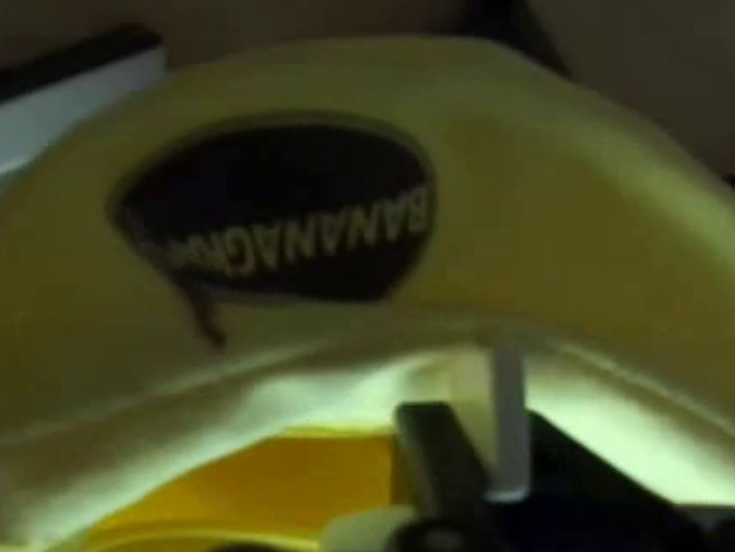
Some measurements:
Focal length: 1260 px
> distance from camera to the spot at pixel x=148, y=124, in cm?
17 cm
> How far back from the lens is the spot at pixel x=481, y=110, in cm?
17 cm
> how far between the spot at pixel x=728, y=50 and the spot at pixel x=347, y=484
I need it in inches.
5 in
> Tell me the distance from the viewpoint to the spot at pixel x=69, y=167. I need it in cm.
16 cm
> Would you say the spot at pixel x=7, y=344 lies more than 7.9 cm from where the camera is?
Yes
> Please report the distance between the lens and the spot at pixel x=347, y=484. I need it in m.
0.18 m
